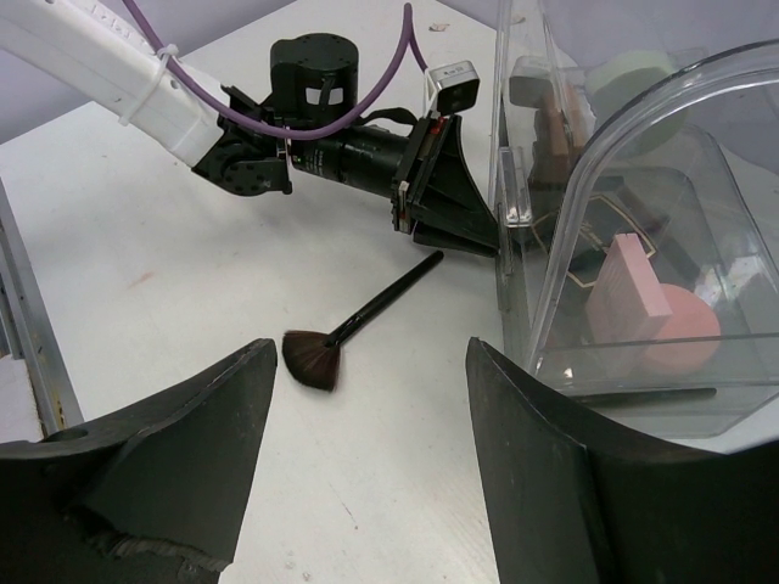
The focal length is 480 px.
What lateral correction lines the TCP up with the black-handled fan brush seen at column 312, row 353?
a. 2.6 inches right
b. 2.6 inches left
b
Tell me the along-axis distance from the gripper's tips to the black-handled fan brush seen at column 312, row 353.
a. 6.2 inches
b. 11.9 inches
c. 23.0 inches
a
